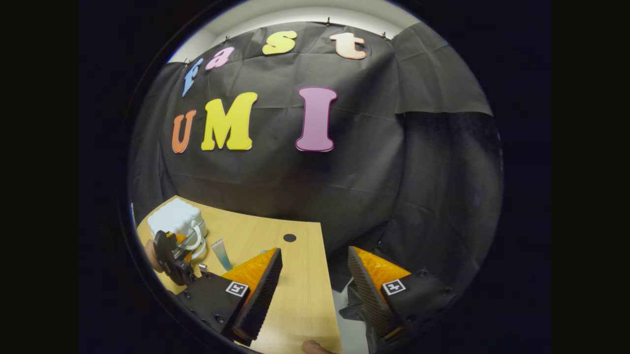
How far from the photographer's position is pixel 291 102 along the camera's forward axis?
0.624 m

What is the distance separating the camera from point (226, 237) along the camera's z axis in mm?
605

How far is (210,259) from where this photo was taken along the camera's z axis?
45.7cm

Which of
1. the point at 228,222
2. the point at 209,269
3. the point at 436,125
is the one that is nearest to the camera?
the point at 209,269

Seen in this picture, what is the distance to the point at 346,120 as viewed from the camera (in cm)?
66.3

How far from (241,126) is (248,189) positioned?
0.353m

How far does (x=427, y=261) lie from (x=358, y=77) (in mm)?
1081

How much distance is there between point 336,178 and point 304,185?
0.156 meters

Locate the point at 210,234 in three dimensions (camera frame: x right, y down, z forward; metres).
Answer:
(-0.461, 0.217, 0.599)

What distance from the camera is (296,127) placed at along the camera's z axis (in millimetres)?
656

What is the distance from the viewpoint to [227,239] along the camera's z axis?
1.948 ft

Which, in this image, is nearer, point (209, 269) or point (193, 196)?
point (209, 269)

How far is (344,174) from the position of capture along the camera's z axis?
0.752 meters

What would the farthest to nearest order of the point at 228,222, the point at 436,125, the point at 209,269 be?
1. the point at 228,222
2. the point at 436,125
3. the point at 209,269

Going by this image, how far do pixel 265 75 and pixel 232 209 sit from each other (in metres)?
0.818

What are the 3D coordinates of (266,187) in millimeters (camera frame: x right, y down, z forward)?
(-223, -27, 754)

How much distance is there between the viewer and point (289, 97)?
0.615 metres

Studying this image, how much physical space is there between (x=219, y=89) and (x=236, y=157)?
1.560 feet

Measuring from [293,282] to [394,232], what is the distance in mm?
656

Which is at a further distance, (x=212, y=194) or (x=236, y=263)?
(x=212, y=194)

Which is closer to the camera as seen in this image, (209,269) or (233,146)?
(209,269)

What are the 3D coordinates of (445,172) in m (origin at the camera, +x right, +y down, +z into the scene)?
(0.570, -0.093, 0.514)

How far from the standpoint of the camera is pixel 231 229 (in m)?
0.669
